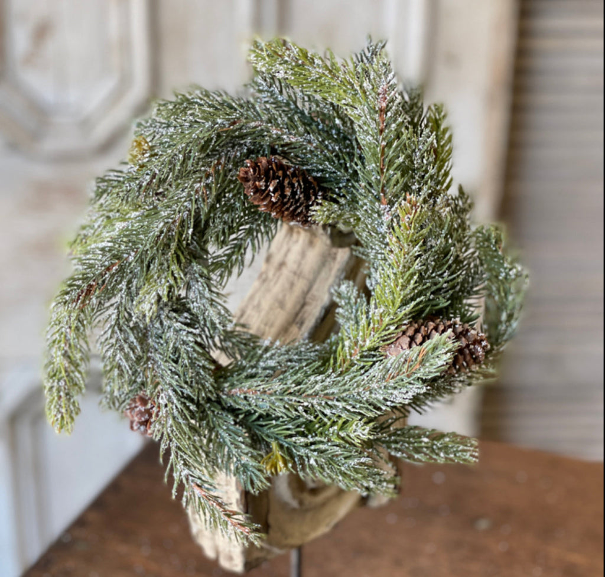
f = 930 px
### Depth of the point at (394, 272) from the viewer? (Unit: mm)
Approximately 491 mm.

### Work out whether the point at (85, 297) or the point at (271, 307) is the more distant one.
The point at (271, 307).

### Depth estimate for the frosted evergreen wreath at (211, 235), please. (Unit: mm)
Approximately 526 mm.

### Estimate the true distance between the brown pine cone at (438, 327) and the point at (271, 307). (Unit: mm)
Approximately 143 mm.

### Give me the depth of the brown pine cone at (438, 327). (Unit: mm)
Approximately 495 mm.

### Judge whether the point at (323, 187) lies more than 300 mm away from the camera.
Yes.

